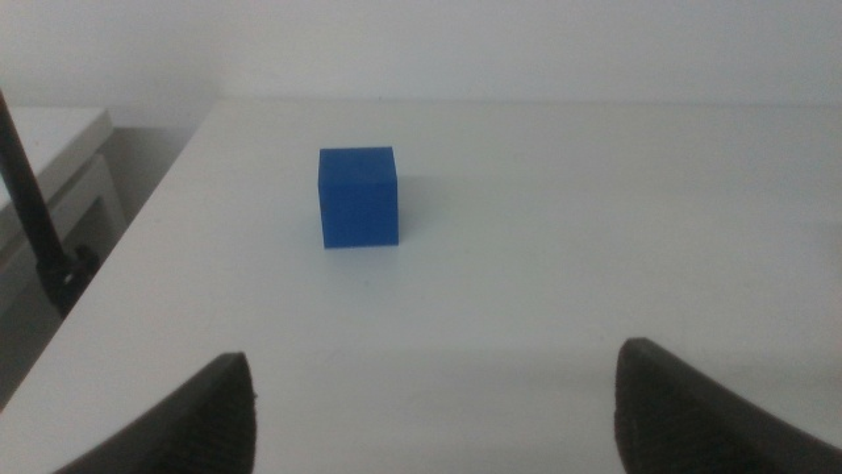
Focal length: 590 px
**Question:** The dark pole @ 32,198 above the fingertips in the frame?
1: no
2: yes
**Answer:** 2: yes

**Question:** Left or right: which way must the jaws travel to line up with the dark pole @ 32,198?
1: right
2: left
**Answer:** 2: left

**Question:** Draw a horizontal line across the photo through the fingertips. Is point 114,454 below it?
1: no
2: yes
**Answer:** 2: yes

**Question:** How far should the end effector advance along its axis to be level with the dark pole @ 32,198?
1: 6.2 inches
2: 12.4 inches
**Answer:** 2: 12.4 inches

